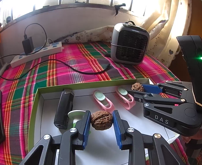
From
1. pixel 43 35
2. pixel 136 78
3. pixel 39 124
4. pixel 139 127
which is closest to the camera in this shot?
pixel 39 124

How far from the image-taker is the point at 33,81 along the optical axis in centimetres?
19.2

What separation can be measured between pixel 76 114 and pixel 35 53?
12.58 inches

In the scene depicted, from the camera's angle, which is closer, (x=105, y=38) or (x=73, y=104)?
(x=73, y=104)

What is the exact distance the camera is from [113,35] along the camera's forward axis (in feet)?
0.79

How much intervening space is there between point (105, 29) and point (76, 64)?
0.843 feet

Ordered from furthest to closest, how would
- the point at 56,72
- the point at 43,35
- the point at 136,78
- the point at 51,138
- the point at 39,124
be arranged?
the point at 43,35 → the point at 136,78 → the point at 56,72 → the point at 39,124 → the point at 51,138

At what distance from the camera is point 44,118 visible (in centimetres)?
12.8

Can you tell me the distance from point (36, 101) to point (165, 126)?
0.19 m

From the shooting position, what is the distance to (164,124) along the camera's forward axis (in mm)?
75

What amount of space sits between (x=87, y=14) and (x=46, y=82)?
39.9 centimetres

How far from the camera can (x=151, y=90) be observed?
0.16m

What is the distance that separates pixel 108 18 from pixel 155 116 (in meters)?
0.53

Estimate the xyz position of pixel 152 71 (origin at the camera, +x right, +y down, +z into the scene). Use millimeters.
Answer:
(190, -45, 291)

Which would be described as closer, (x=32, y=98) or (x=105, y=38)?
(x=32, y=98)

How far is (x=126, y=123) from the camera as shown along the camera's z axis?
86 millimetres

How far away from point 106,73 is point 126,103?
0.10m

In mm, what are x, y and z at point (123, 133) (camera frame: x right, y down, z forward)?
(20, 45, 69)

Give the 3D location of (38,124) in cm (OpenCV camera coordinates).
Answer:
(-10.6, 6.7, 11.2)

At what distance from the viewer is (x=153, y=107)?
94 millimetres

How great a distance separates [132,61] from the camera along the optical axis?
27.4 cm

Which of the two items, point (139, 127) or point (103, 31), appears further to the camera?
point (103, 31)

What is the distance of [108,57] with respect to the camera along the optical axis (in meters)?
0.32
